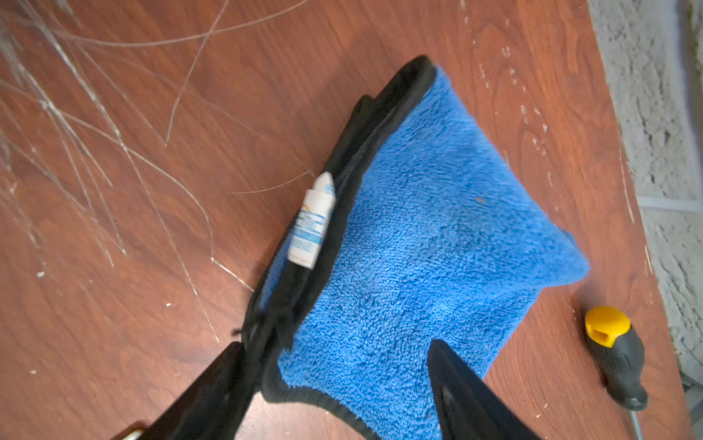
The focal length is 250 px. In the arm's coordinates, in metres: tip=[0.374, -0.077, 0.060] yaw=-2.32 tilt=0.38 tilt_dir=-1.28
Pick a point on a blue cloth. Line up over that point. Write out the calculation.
Blue cloth: at (438, 248)
Where the gripper would land: (329, 305)
Gap right in the image ≈ 0.058 m
Gap up in the image ≈ 0.030 m
Image right, in the arm's axes = (cos(yaw), sin(yaw)) = (cos(-2.32), sin(-2.32)) = (-0.681, -0.732)
Image up, in the arm's axes = (-sin(yaw), cos(yaw)) = (0.732, -0.681)
Move = gap right × image right + gap up × image up = 0.058 × (-0.681, -0.732) + 0.030 × (0.732, -0.681) = (-0.018, -0.063) m
Target = tip + move = (0.374, -0.077) + (-0.018, -0.063) = (0.356, -0.140) m
Length of the move = √((-0.018)² + (-0.063)²) = 0.066 m
Lined up to begin with (within 0.02 m)? 0.066 ≥ 0.02, so no
